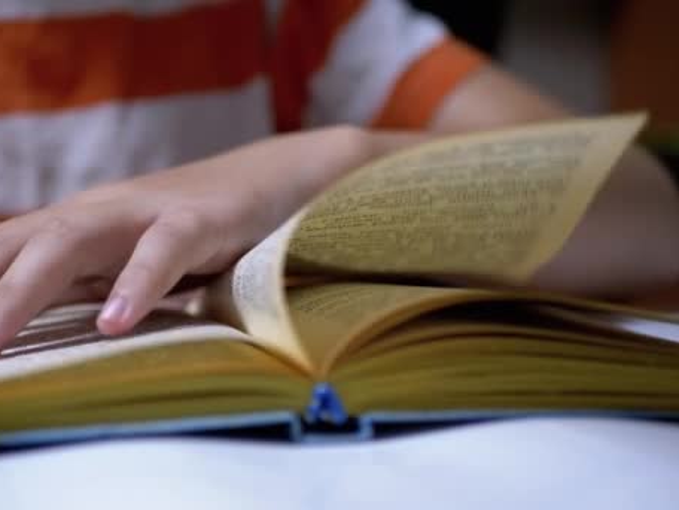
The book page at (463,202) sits 45.6 centimetres from the camera.
